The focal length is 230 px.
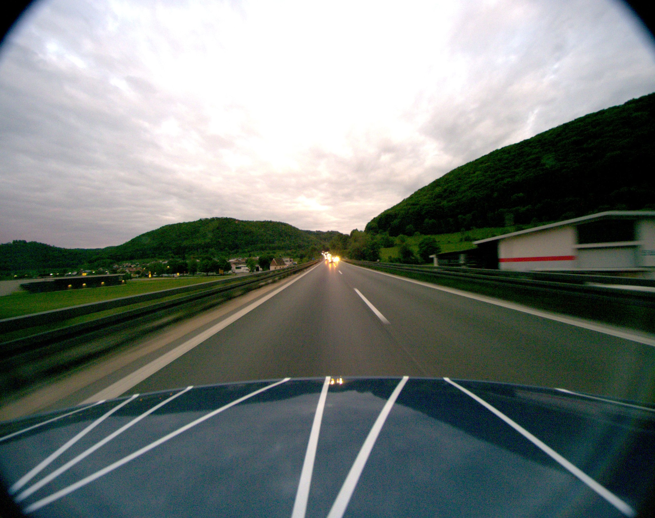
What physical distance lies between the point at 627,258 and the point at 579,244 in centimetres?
434

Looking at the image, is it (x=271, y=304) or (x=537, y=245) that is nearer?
(x=271, y=304)

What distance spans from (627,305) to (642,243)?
36948 mm

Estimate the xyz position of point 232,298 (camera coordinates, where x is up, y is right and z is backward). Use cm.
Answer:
(-163, -432, -1029)

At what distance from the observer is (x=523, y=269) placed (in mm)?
33084

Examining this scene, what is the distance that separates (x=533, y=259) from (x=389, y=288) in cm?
3257

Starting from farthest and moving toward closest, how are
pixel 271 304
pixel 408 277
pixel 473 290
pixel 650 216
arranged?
pixel 650 216
pixel 408 277
pixel 473 290
pixel 271 304

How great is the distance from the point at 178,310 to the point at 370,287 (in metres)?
9.29

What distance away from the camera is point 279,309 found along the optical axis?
7.90m

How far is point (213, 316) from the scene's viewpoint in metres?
7.44

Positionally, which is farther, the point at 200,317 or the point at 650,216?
the point at 650,216

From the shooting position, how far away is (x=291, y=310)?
766 cm

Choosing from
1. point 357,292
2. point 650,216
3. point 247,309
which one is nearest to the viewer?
point 247,309

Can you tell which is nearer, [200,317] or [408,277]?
[200,317]

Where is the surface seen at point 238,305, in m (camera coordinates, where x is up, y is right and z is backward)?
(-1.73, -3.60, -9.13)

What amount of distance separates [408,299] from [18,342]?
364 inches

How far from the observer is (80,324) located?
368 cm

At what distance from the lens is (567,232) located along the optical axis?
30.1 meters

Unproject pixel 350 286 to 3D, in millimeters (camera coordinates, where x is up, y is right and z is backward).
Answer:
(-1462, 1322, -13764)

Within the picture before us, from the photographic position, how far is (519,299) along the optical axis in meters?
7.35

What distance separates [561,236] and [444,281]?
30.8 m

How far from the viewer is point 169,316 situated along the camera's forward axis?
5345 mm

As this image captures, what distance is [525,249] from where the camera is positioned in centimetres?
3282
